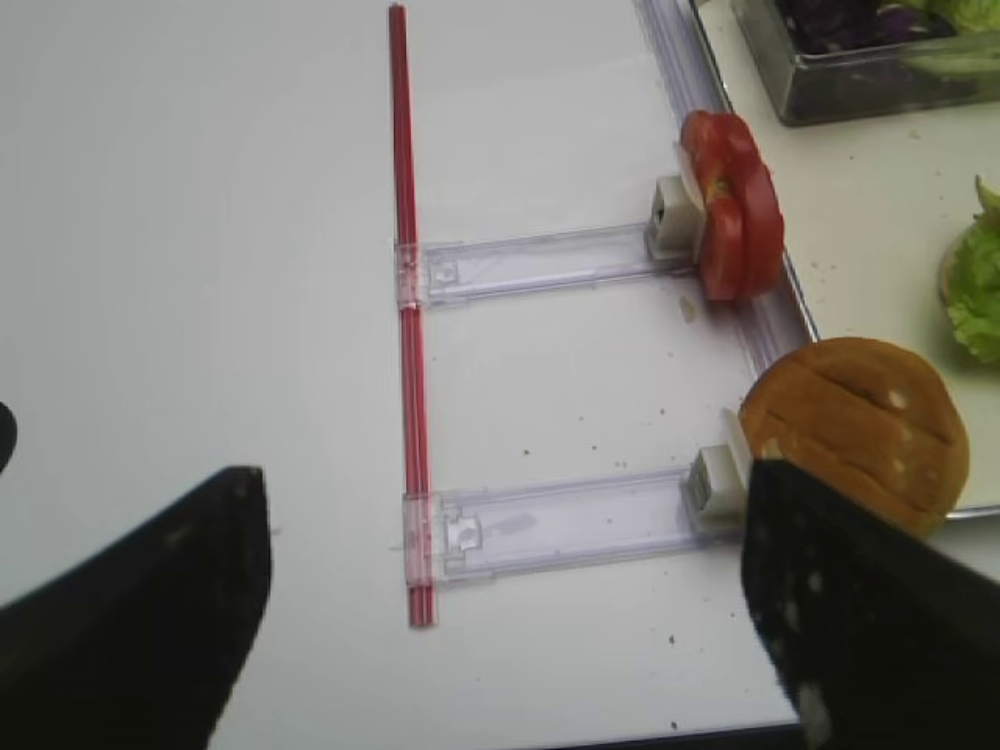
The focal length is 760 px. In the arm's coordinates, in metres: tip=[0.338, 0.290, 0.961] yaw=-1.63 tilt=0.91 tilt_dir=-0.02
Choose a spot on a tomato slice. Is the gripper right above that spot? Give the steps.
Tomato slice: pixel (721, 261)
Spot straight below the gripper: (523, 681)
Offset right in the image ≈ 0.092 m
Offset up in the image ≈ 0.163 m
Image right, in the arm's axes = (cos(yaw), sin(yaw)) = (cos(-1.63), sin(-1.63)) = (-0.059, -0.998)
Image up, in the arm's axes = (-sin(yaw), cos(yaw)) = (0.998, -0.059)
Move = offset right · image right + offset up · image up = 0.092 · (-0.059, -0.998) + 0.163 · (0.998, -0.059) = (0.157, -0.101) m
New position = tip + move = (0.338, 0.290) + (0.157, -0.101) = (0.495, 0.189) m
Distance to move = √(0.157² + (-0.101)²) = 0.187 m
Lined up (within 0.02 m)? 0.187 ≥ 0.02, so no
